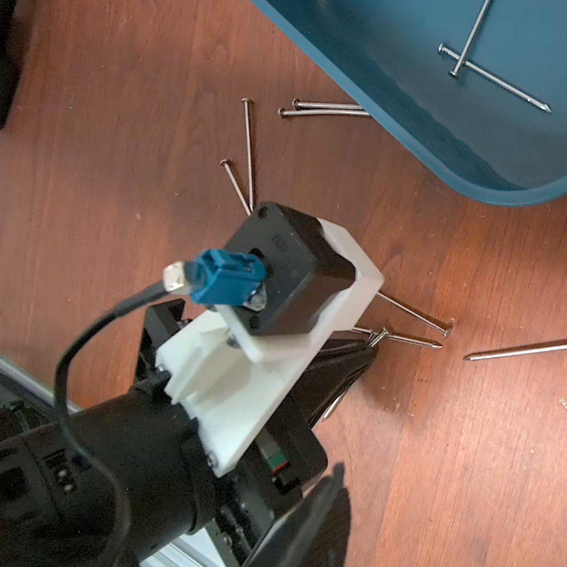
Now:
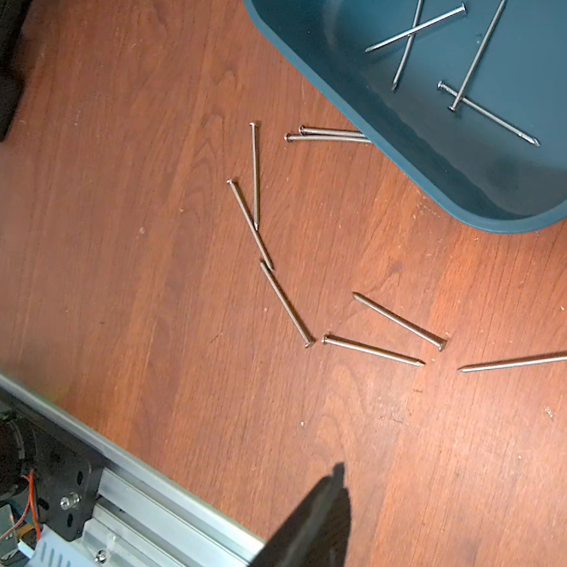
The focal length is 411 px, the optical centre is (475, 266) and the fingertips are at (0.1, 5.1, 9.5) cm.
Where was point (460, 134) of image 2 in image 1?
[462, 101]
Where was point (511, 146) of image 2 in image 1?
[518, 112]
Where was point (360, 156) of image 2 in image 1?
[358, 130]
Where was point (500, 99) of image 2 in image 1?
[506, 61]
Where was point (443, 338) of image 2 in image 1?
[449, 324]
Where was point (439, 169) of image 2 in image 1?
[440, 139]
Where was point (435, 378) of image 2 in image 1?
[441, 367]
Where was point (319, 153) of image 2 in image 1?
[315, 129]
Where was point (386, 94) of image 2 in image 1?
[383, 61]
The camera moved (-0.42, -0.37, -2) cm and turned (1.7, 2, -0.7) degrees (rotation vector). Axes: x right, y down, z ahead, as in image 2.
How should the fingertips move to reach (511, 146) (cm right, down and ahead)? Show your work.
Match in image 1: (518, 112)
Lens distortion: small, but non-square pixels can throw off triangulation
Estimated depth ≈ 24.8 cm
Right of the camera ≈ 2.2 cm
Down from the camera ≈ -6.8 cm
From the fingertips = (right, down, depth) - fingertips = (2.2, -6.8, 24.8) - (0.1, 5.1, 9.5) = (2.1, -11.9, 15.3) cm
Between the fingers? no
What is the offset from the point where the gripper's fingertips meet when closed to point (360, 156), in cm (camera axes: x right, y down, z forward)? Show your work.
Match in image 1: (358, 130)
Lens distortion: small
With the camera's turn undone = (358, 130) rotated by (-1.7, -2, 0.7) degrees = (345, 141)
Shift in x = 345 - 360 = -15 px
Pixels from centre = 345 - 475 = -130 px
Depth = (focal length × move right - pixels from centre × move ahead) / shift = (411 × (-0.42) - (-130) × (-2)) / (-15) = (-172.62 - 260) / (-15) = -432.62 / (-15) = 28.8 cm
Right of the camera ≈ -8.1 cm
Down from the camera ≈ -7.2 cm
From the fingertips = (right, down, depth) - fingertips = (-8.1, -7.2, 28.8) - (0.1, 5.1, 9.5) = (-8.2, -12.3, 19.3) cm
Between the fingers? no
